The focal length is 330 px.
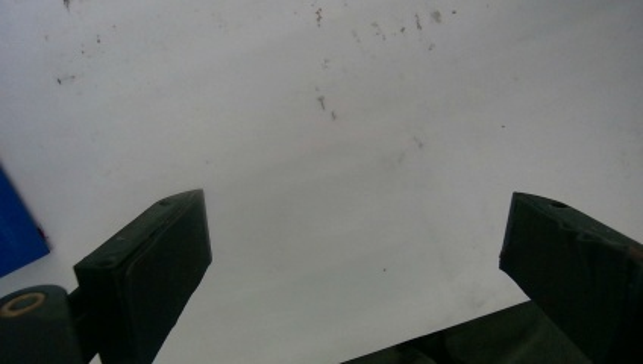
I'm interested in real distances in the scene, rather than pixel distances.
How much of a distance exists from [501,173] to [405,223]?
0.207 ft

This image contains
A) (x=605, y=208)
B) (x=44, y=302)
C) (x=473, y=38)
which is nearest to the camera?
(x=44, y=302)

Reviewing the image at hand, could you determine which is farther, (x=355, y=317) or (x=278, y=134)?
(x=355, y=317)

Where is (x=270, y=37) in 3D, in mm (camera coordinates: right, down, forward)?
(-27, -78, 175)

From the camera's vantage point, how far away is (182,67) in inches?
6.98

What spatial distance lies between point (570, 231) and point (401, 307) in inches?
6.14

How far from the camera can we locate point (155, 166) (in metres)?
0.188

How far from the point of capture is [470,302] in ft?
0.687

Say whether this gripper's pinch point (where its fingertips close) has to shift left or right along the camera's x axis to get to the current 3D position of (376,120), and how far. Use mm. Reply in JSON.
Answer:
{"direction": "right", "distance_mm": 21}

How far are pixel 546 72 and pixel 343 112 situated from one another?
116mm

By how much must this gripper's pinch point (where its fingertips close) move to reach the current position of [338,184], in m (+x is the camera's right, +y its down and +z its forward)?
(0.000, -0.005, 0.080)

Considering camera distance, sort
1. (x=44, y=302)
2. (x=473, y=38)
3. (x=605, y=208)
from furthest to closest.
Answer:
(x=605, y=208) > (x=473, y=38) > (x=44, y=302)

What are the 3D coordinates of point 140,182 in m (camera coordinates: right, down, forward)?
(-0.104, 0.000, 0.189)

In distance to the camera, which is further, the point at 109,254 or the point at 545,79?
the point at 545,79

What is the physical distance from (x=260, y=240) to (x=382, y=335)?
0.102 metres

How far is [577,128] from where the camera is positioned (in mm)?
188

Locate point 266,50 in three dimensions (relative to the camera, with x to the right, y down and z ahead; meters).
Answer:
(-0.029, -0.071, 0.177)

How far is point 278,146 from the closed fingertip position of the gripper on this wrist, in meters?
0.086

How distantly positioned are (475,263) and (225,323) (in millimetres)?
163

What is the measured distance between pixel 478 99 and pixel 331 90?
83 mm

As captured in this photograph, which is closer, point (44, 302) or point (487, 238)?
point (44, 302)

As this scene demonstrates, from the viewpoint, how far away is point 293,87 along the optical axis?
0.181 m

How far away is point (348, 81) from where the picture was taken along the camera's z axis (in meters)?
0.181

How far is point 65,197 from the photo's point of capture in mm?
190

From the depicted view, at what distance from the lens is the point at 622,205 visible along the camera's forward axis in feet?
0.650

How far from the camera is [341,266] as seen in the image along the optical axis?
20.2 cm

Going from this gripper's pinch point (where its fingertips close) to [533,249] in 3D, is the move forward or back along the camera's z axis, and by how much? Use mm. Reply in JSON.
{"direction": "back", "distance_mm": 31}
